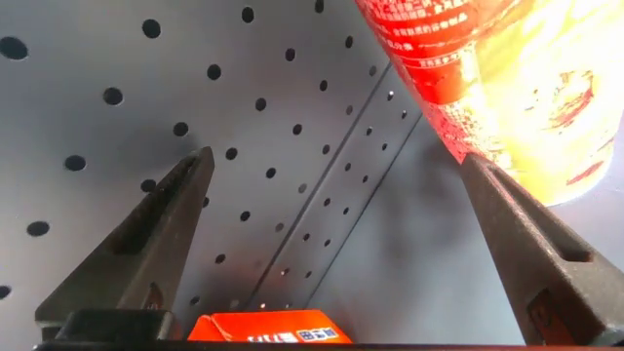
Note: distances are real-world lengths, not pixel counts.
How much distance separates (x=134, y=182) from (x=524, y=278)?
0.133 m

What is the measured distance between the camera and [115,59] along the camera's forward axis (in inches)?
3.96

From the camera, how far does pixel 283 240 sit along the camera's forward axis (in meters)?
0.191

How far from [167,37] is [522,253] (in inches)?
5.12

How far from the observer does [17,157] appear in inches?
3.70

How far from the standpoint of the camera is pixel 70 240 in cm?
11.3

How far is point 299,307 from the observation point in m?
0.228

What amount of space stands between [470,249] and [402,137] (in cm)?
8.9

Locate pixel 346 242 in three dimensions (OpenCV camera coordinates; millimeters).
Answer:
(26, 46, 235)

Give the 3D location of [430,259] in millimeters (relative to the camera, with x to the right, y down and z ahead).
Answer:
(75, 50, 199)

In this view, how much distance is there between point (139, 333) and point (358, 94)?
158 millimetres

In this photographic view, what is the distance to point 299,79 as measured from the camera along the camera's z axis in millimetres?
152

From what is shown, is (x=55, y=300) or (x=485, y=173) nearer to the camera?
(x=55, y=300)

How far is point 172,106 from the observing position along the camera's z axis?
4.66 inches

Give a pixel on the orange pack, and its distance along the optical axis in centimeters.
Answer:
[268,327], 16.2 centimeters

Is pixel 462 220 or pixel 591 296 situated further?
pixel 462 220

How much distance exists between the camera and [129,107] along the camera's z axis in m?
0.109
